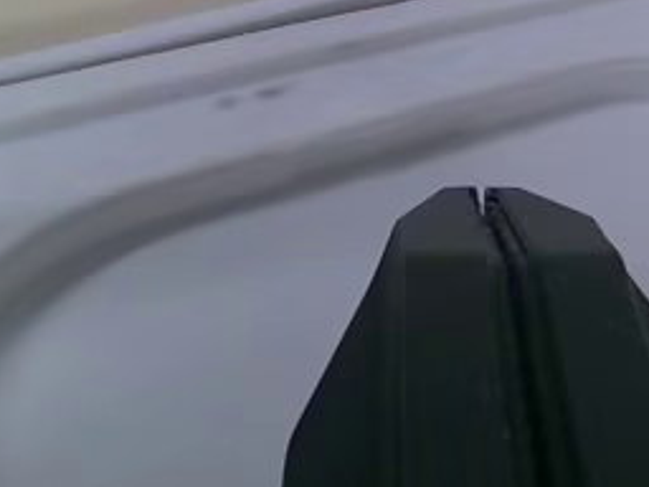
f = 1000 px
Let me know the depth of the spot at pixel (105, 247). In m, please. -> About 0.115 m
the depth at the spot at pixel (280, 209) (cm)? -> About 12.0 cm
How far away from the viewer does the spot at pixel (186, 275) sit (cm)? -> About 11.5 cm
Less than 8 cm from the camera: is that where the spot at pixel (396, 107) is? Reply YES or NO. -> NO
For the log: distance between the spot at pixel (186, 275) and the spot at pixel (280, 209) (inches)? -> About 0.5 in
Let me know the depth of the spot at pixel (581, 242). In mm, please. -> About 79 mm
